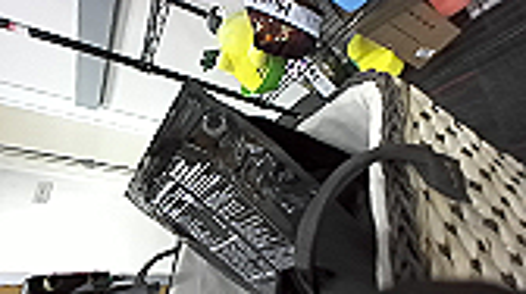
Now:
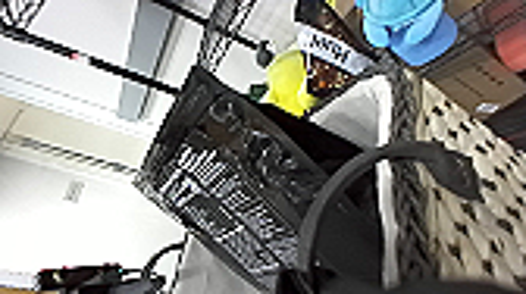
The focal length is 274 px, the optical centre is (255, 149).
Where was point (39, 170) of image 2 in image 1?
[2, 174]
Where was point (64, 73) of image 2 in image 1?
[9, 62]
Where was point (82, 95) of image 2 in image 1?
[35, 84]
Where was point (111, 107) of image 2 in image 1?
[65, 94]
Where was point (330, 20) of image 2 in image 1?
out of view
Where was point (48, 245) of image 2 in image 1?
[22, 250]
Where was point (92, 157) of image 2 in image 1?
[58, 156]
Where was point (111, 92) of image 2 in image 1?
[65, 78]
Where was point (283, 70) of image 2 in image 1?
[233, 31]
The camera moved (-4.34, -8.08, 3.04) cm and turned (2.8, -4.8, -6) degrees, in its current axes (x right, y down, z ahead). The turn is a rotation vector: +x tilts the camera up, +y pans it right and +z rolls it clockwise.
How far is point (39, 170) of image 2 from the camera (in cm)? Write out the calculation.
In image 1: (2, 174)
Lens distortion: small
With the camera's turn undone = (2, 174) rotated by (-2.8, 4.8, 6) degrees = (39, 162)
Shift in y = 162 - 170 = -8 px, too small to triangulate
Depth ≈ 264.0 cm
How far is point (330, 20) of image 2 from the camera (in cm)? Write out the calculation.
In image 1: out of view, so can't triangulate
Depth ≈ 64.7 cm
